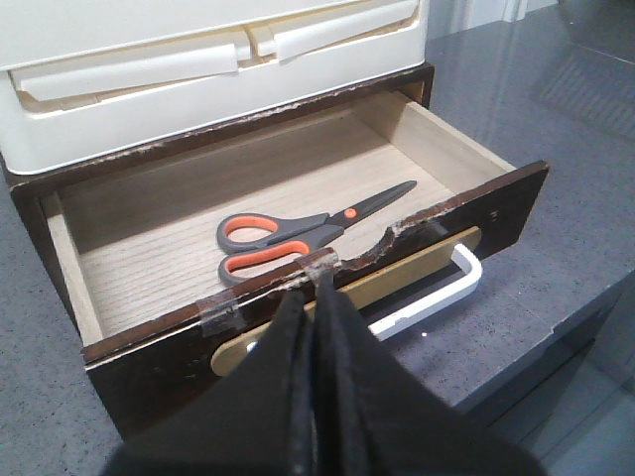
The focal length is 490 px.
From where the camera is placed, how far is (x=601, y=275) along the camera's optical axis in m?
0.512

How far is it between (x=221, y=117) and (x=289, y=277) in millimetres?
142

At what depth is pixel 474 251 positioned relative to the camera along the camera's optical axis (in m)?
0.357

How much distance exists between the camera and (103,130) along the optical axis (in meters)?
0.304

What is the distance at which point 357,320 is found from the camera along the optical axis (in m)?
0.103

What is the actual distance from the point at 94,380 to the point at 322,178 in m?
0.265

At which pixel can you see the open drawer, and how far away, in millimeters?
[178,348], 248 millimeters

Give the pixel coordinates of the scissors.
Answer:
(298, 230)

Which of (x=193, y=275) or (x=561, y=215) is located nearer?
(x=193, y=275)

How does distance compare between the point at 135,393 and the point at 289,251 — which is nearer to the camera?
the point at 135,393

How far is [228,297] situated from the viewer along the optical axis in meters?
0.250

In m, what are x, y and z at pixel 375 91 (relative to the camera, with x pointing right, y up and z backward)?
(0.048, 0.104, -0.409)

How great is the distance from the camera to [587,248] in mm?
543

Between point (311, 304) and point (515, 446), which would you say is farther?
point (311, 304)

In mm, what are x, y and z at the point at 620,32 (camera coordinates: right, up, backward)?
(654, 398, -1060)

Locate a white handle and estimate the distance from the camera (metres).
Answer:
[438, 297], 0.297 metres

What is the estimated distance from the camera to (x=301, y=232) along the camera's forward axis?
1.255 ft

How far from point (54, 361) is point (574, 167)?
2.157ft

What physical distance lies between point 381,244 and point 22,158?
0.719 ft

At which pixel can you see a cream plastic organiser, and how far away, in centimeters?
(198, 70), 32.0 centimeters

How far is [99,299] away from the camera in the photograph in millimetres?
338
